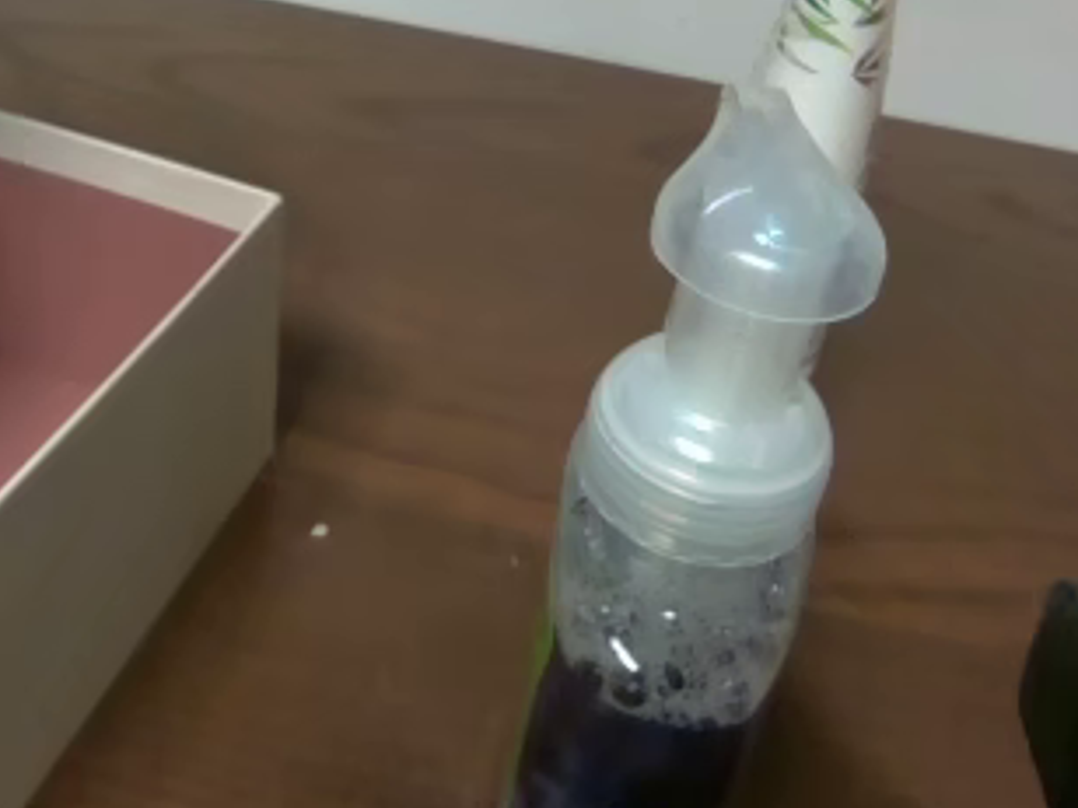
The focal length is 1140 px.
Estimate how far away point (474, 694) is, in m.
0.286
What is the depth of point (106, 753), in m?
0.262
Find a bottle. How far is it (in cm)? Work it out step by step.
Location: (701, 442)
Endpoints: (569, 466), (810, 526)
Apparent size = sqrt((810 - 569)^2 + (526 - 466)^2) = 248 px
True size: about 3.9 cm
Depth = focal length * true size / apparent size = 1140 * 3.9 / 248 = 17.9 cm
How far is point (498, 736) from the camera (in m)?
0.277
